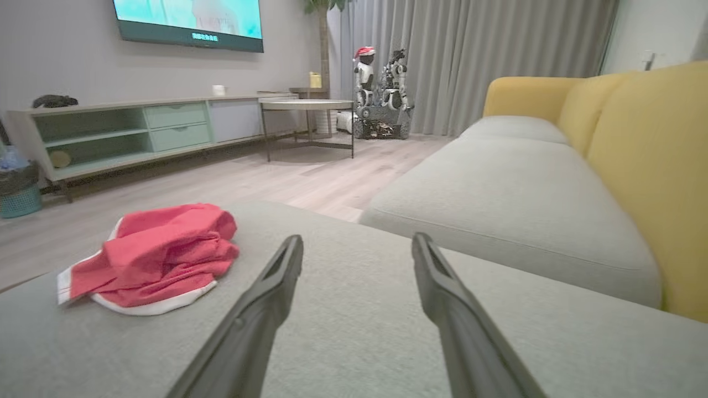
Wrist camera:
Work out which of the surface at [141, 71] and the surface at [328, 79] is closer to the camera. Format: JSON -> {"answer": "surface at [141, 71]"}
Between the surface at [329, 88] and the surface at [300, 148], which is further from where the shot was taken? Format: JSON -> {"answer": "surface at [329, 88]"}
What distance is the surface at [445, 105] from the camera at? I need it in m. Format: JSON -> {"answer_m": 3.42}
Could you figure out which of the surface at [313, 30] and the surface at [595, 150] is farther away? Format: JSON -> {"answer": "surface at [313, 30]"}
